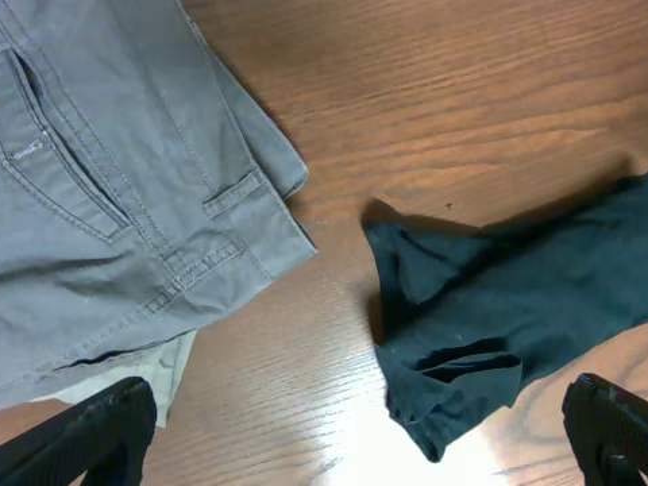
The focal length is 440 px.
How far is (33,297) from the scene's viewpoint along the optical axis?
25.6 cm

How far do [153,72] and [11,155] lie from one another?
3.58 inches

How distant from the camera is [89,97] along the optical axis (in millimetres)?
275

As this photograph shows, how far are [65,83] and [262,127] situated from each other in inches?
4.80

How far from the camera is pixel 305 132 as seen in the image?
1.198 feet

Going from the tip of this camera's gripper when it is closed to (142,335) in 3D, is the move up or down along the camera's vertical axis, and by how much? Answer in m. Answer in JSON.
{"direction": "down", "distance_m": 0.026}

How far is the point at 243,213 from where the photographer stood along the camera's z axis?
299 millimetres

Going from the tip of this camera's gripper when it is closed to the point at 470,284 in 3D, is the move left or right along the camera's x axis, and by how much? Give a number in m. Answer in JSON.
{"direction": "right", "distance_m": 0.103}

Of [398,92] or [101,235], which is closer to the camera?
[101,235]

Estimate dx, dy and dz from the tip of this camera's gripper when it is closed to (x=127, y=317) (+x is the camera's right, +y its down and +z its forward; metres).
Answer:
(-0.127, 0.012, 0.185)

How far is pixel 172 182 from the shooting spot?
11.53 inches

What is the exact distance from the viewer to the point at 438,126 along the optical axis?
0.366 m

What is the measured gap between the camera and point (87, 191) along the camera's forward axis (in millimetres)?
266

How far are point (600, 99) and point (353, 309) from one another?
11.31 inches

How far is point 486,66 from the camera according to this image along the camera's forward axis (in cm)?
36.7

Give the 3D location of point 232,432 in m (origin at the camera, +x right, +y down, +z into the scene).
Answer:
(-0.073, 0.154, 0.363)

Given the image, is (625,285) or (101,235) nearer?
(101,235)

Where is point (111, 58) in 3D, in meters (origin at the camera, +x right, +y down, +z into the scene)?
(-0.125, -0.109, 0.270)

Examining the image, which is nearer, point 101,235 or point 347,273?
point 101,235

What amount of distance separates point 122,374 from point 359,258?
196 millimetres

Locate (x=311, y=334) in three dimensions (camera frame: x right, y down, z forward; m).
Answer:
(-0.010, 0.075, 0.364)

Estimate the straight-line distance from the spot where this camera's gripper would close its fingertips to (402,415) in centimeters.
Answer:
27.1

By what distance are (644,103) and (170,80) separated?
0.394 meters

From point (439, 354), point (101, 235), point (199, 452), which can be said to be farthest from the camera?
point (199, 452)

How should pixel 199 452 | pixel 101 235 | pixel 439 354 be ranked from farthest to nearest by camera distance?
pixel 199 452 → pixel 439 354 → pixel 101 235

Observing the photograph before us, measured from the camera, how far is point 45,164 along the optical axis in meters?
0.257

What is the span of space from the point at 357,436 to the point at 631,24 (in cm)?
43.6
